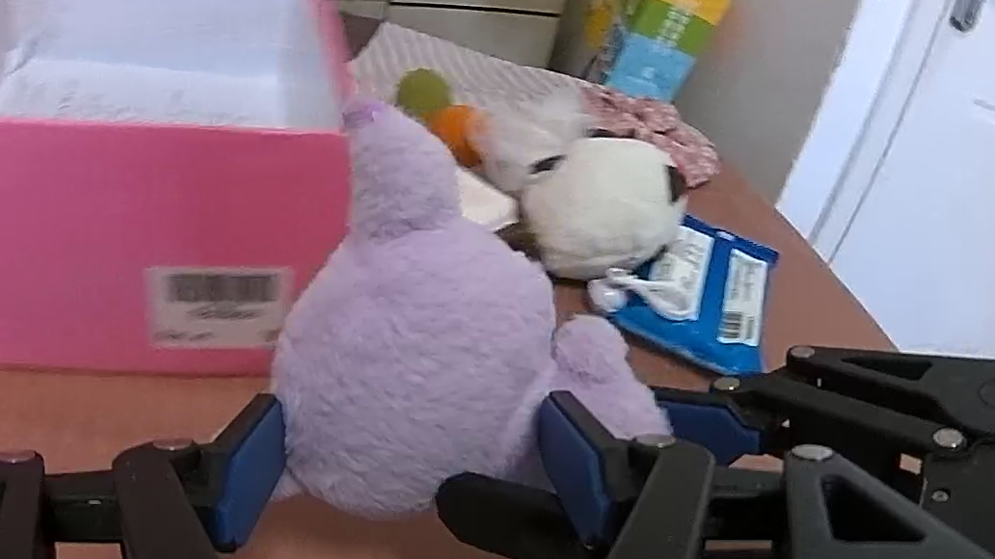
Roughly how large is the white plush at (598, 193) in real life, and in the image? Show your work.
Real size ≈ 7.1 cm
Edges: (576, 140), (631, 268)
Size in the image = √((631 − 576)² + (268 − 140)²) = 139 px
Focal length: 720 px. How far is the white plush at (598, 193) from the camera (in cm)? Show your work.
Distance = focal length × real size ÷ size in the image = 720 × 7.1 ÷ 139 = 36.8 cm
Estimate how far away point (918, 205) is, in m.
0.84
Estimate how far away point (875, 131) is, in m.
0.75
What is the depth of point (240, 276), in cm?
24.0
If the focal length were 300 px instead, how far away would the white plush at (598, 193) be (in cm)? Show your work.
Distance = focal length × real size ÷ size in the image = 300 × 7.1 ÷ 139 = 15.3 cm
